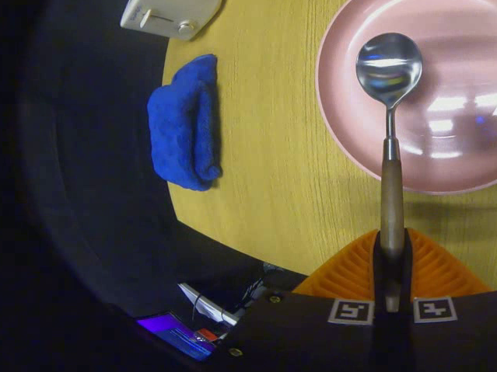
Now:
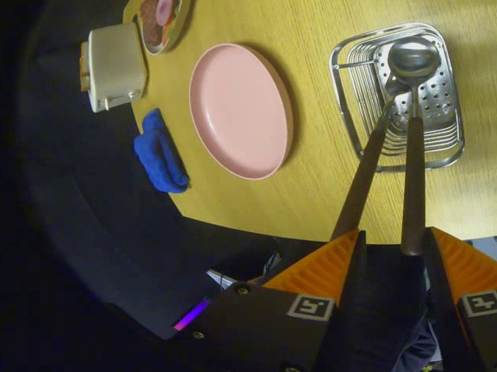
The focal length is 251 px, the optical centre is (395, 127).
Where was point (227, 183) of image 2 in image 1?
[310, 201]
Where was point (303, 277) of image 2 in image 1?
on the gripper
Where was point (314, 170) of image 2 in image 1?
out of view
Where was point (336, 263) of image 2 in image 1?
on the gripper
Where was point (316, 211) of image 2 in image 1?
out of view
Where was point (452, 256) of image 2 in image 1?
on the gripper
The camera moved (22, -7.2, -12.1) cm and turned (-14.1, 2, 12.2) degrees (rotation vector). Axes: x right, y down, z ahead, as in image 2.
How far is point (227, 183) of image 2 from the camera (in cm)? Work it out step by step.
Match in image 1: (310, 201)
Lens distortion: too large to triangulate
Depth by eye ≈ 36.1 cm
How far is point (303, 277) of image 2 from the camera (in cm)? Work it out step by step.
Match in image 1: it moves with the camera, so can't triangulate
Depth by eye ≈ 8.2 cm
